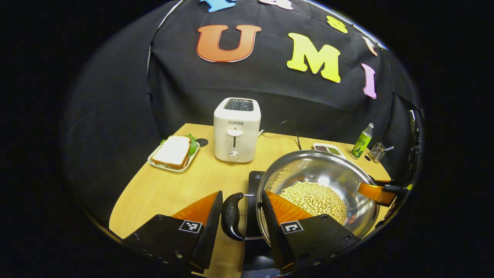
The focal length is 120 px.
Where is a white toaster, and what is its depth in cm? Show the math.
Pixel: (237, 112)
Opposite edges: (214, 127), (258, 131)
Size in the image = √((258 − 214)² + (131 − 127)²) = 44 px
Physical size ≈ 10.7 cm
Depth = focal length × physical size ÷ size in the image = 120 × 10.7 ÷ 44 = 29.2 cm
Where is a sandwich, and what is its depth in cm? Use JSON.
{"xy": [179, 146], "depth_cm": 31.5}
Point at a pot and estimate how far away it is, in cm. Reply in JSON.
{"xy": [314, 166], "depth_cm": 21.4}
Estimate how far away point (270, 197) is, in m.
0.121
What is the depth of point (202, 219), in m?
0.074
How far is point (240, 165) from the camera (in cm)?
33.6
